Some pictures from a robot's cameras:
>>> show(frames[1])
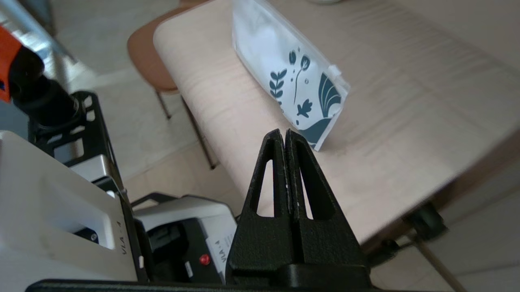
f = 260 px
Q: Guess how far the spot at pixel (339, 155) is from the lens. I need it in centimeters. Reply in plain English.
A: Close to 27.5 centimeters.
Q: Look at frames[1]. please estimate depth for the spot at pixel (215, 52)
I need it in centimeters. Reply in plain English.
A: Maybe 40.0 centimeters.
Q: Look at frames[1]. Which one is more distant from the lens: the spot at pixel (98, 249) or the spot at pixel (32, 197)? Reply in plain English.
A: It would be the spot at pixel (98, 249).
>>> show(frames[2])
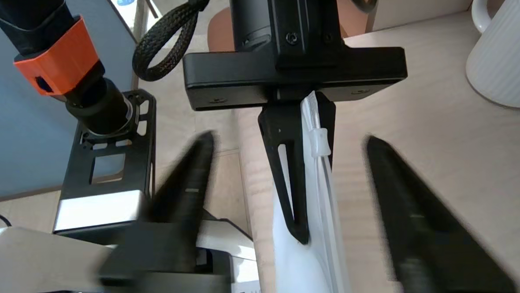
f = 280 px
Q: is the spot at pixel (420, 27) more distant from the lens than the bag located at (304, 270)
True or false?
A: true
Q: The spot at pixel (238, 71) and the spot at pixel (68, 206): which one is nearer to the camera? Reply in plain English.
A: It looks like the spot at pixel (238, 71) is nearer.
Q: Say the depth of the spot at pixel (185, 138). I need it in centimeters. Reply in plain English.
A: It's roughly 132.3 centimeters from the lens.
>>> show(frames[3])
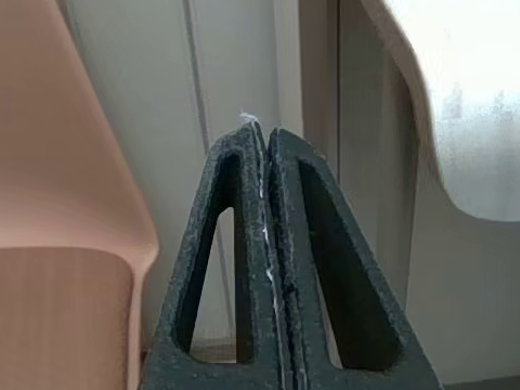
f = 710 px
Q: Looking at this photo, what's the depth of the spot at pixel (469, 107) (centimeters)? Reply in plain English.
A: It's roughly 25.2 centimeters from the lens.
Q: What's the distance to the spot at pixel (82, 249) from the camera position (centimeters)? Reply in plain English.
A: I'd estimate 59.5 centimeters.
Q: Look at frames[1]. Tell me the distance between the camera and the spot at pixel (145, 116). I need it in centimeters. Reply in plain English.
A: 144.1 centimeters.
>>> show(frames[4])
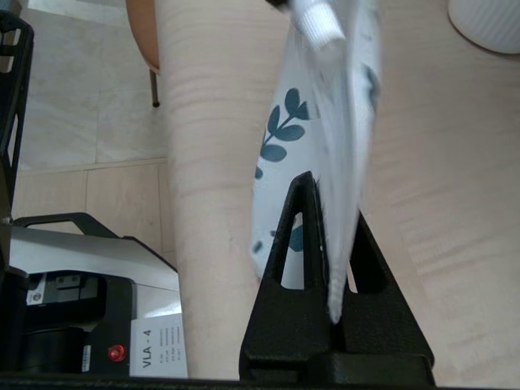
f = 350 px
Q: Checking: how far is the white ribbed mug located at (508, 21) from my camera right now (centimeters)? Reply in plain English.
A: 27.2 centimeters.
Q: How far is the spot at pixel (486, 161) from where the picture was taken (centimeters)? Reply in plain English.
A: About 22.9 centimeters from the camera.
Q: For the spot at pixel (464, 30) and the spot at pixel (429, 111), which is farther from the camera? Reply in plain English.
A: The spot at pixel (464, 30).
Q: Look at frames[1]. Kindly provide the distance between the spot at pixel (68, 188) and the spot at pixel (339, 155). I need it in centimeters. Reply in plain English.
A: I get 35.0 centimeters.
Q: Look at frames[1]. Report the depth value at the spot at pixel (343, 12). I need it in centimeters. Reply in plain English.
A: I'd say 42.2 centimeters.
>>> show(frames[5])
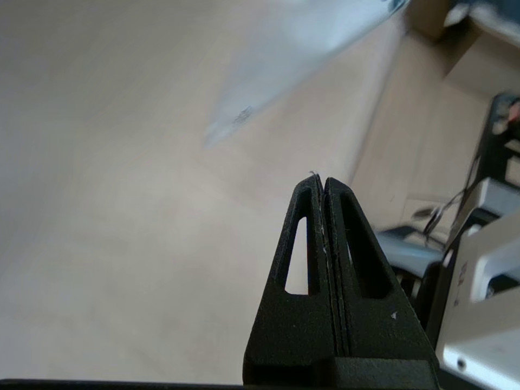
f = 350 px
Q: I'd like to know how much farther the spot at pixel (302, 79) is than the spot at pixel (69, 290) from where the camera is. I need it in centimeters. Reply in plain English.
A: About 11.4 centimeters.
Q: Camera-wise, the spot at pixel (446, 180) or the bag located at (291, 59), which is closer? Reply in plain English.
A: The bag located at (291, 59) is nearer.
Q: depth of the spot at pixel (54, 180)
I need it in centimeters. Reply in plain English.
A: The depth is 26.2 centimeters.
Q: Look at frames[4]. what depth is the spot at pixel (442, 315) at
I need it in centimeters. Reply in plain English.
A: Around 17.0 centimeters.
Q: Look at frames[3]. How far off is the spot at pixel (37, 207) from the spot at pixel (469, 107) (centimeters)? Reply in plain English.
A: 43.4 centimeters or so.
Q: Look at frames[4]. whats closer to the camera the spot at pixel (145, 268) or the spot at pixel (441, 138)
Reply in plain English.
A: The spot at pixel (441, 138) is closest.
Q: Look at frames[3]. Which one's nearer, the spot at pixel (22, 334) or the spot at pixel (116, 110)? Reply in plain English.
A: The spot at pixel (22, 334) is nearer the lens.
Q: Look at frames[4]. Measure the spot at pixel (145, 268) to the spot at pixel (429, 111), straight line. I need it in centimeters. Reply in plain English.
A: Somewhere around 61.8 centimeters.
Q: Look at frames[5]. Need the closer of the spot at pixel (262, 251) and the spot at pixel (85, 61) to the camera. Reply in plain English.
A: The spot at pixel (262, 251).
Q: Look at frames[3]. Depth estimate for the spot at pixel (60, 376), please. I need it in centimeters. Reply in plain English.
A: It's roughly 48.4 centimeters from the lens.
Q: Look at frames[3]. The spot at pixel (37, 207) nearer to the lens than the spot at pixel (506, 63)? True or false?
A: false
